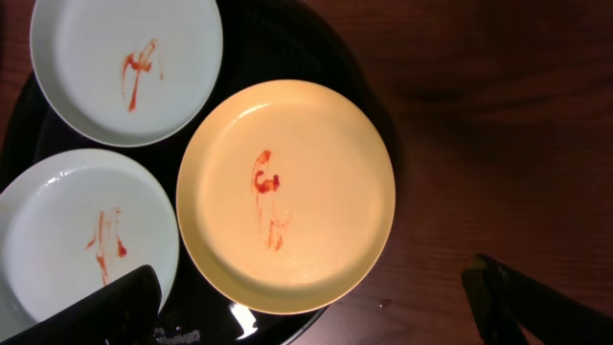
farther item, pixel (520, 291) vs pixel (374, 163):
pixel (374, 163)
distance pixel (556, 151) to the yellow plate at (287, 192):
22.0cm
real distance pixel (421, 167) to pixel (374, 163):
5.1cm
the yellow plate at (287, 192) range from camera:
26.2cm
direct distance pixel (548, 150)–pixel (564, 115):
3.2cm
pixel (542, 237) / pixel (520, 291) distance:
22.3cm
